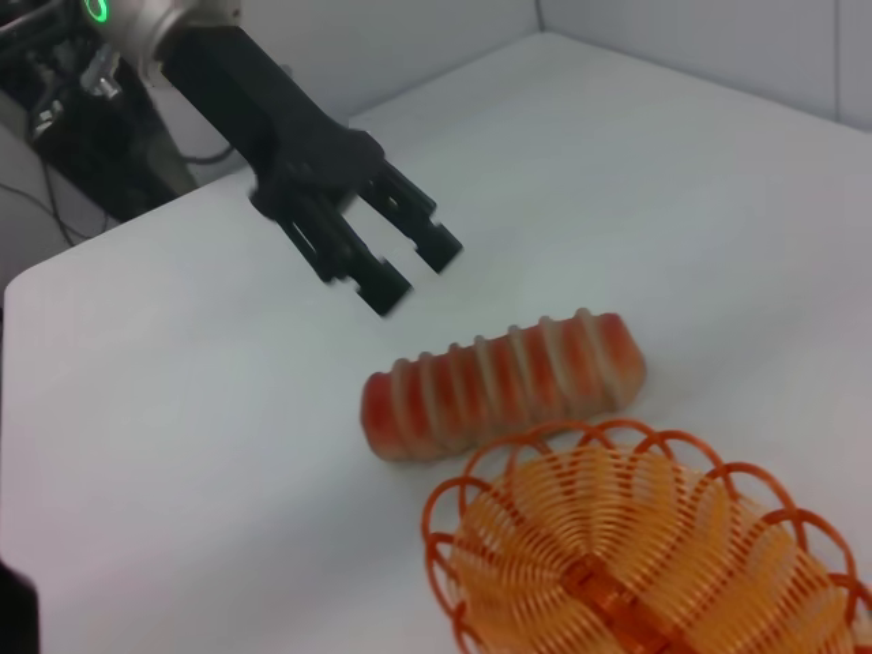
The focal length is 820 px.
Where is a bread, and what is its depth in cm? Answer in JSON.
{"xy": [504, 383], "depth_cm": 46.3}
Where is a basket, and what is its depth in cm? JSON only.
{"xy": [641, 559], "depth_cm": 38.2}
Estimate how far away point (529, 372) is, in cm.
46.1
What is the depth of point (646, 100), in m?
0.774
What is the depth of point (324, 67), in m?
0.945
